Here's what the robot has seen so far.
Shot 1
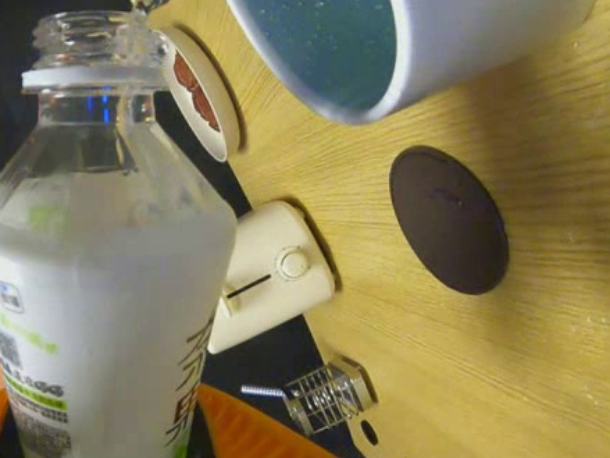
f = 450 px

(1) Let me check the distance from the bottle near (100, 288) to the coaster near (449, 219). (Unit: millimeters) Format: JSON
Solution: {"value_mm": 265}
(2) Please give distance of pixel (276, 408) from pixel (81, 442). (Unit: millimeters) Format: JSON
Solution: {"value_mm": 772}
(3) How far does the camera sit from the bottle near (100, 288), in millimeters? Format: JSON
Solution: {"value_mm": 71}
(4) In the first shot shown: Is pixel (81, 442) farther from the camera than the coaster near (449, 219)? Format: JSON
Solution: {"value": false}
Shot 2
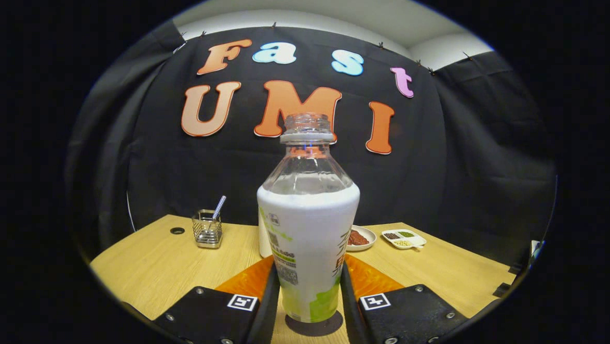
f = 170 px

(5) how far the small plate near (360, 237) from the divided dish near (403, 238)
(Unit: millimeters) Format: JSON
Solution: {"value_mm": 158}
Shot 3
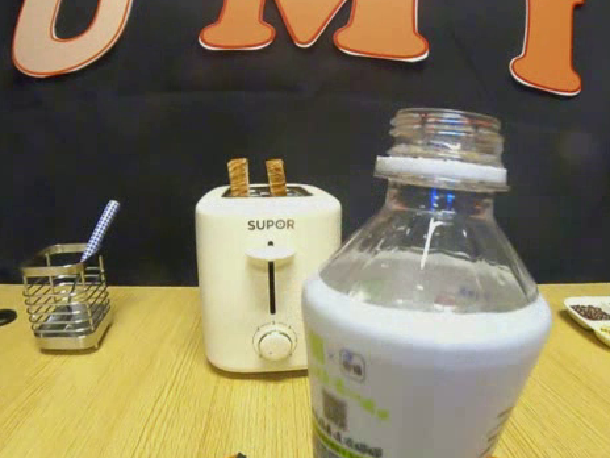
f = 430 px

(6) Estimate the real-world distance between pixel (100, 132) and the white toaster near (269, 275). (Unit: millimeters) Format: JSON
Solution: {"value_mm": 450}
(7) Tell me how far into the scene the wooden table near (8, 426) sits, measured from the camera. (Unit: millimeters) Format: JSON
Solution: {"value_mm": 231}
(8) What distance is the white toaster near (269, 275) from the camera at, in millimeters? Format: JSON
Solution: {"value_mm": 325}
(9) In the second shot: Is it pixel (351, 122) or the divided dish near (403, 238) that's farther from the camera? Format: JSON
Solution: {"value": "pixel (351, 122)"}
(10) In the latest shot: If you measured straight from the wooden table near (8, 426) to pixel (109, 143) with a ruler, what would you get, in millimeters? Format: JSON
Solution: {"value_mm": 486}
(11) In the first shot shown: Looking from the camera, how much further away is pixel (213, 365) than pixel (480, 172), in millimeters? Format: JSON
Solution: {"value_mm": 519}
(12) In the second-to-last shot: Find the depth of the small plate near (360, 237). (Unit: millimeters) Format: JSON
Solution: {"value_mm": 480}
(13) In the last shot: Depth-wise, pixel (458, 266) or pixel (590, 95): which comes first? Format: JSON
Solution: {"value": "pixel (458, 266)"}
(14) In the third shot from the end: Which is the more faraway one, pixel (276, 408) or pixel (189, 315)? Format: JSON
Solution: {"value": "pixel (276, 408)"}
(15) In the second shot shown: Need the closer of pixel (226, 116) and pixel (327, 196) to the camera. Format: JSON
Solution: {"value": "pixel (327, 196)"}
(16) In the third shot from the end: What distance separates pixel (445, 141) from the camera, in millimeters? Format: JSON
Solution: {"value_mm": 258}
